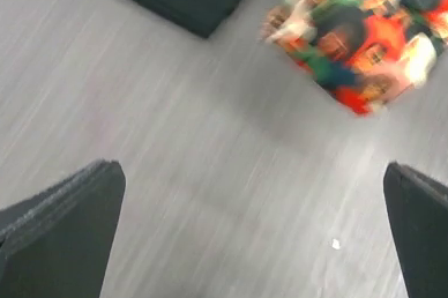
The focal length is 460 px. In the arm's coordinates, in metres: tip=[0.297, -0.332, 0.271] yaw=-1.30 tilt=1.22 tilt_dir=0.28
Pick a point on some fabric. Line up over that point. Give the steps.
Fabric: at (348, 24)
Spot straight below the gripper: (263, 236)
Offset right in the picture ~ 0.041 m
Offset up in the picture ~ 0.073 m
Picture right, in the arm's axes = (cos(yaw), sin(yaw)) = (cos(-1.30), sin(-1.30)) = (0.267, -0.964)
Picture up, in the arm's axes = (-sin(yaw), cos(yaw)) = (0.964, 0.267)
Move = offset right * picture right + offset up * picture up = 0.041 * (0.267, -0.964) + 0.073 * (0.964, 0.267) = (0.081, -0.020) m
Target = tip + move = (0.297, -0.332) + (0.081, -0.020) = (0.378, -0.352) m
Length of the move = sqrt(0.081**2 + (-0.020)**2) = 0.083 m
Lined up to begin with (within 0.02 m)? 0.083 >= 0.02, so no
